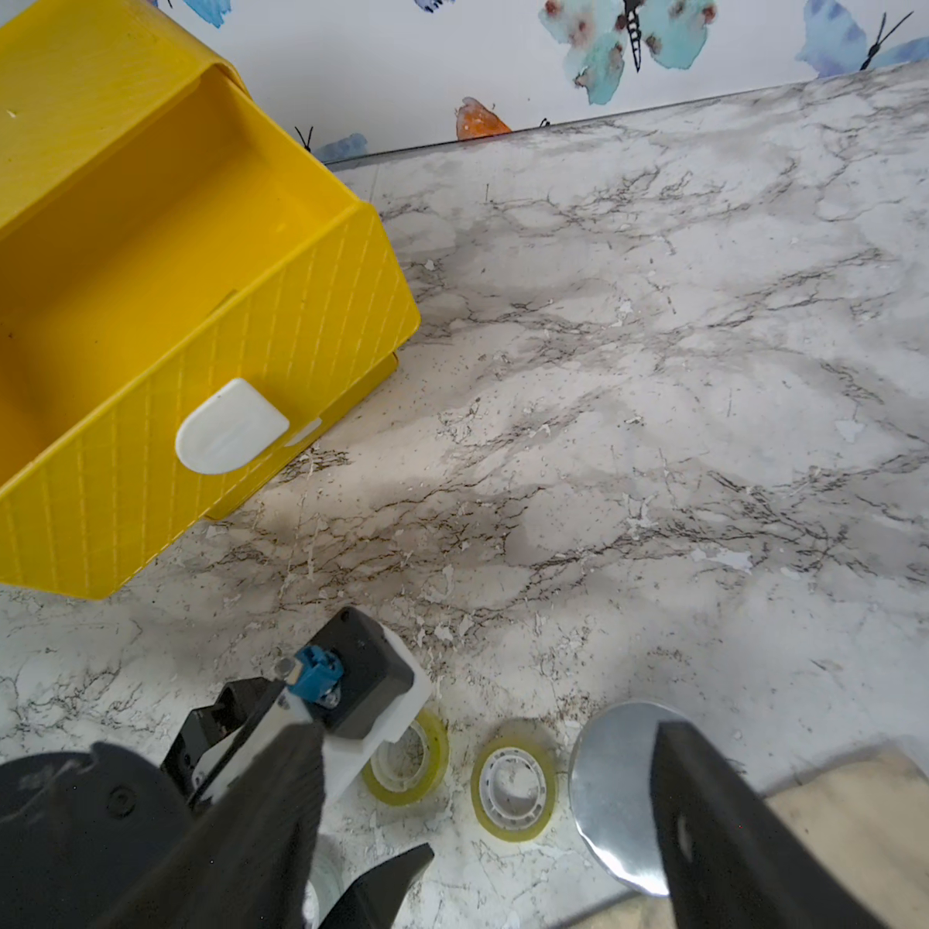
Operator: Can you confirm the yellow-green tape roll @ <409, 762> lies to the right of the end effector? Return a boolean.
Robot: False
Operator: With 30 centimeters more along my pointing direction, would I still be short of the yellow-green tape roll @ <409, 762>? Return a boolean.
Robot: False
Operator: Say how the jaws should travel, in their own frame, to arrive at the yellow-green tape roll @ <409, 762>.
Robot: 3.8 centimeters left, 19.4 centimeters down, 13.5 centimeters forward
